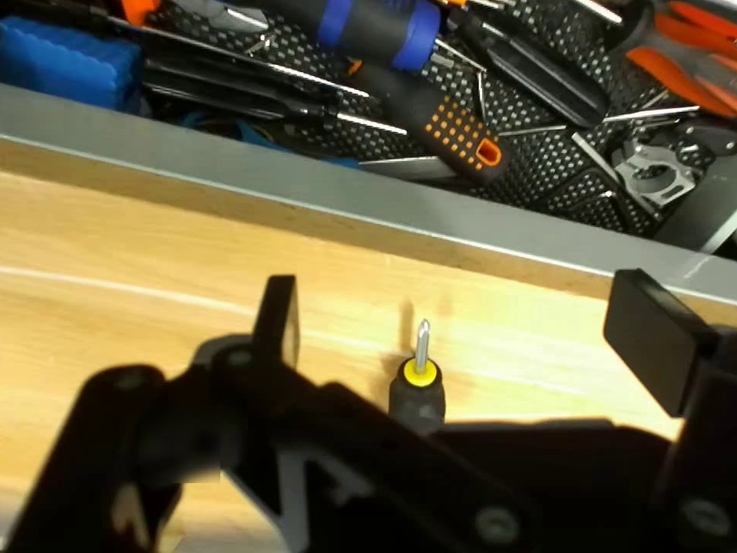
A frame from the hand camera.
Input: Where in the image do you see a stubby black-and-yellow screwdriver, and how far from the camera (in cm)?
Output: (419, 385), 24.9 cm
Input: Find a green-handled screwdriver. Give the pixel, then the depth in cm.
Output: This photo doesn't show any green-handled screwdriver.
